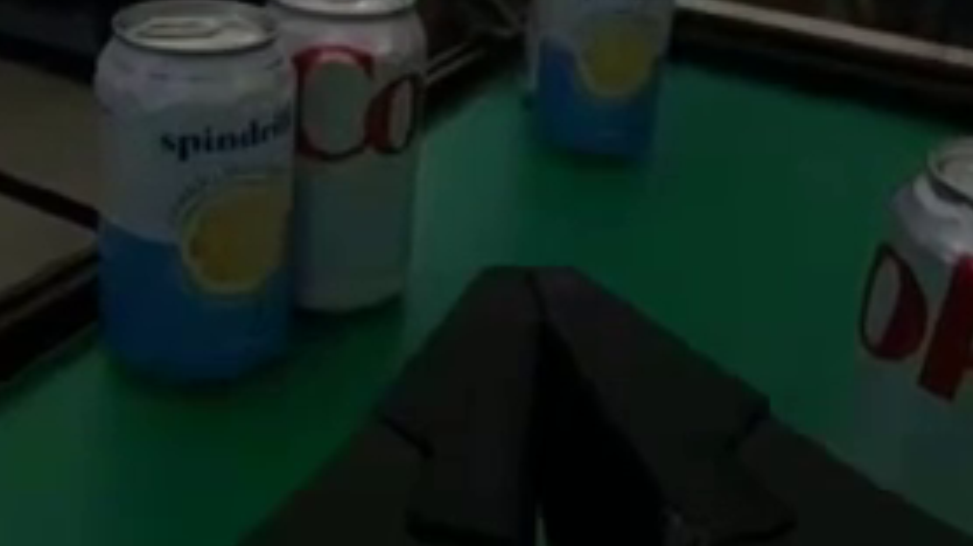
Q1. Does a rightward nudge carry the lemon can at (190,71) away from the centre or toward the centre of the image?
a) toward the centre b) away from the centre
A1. a

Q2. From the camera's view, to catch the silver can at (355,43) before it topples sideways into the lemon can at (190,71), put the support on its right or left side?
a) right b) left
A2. b

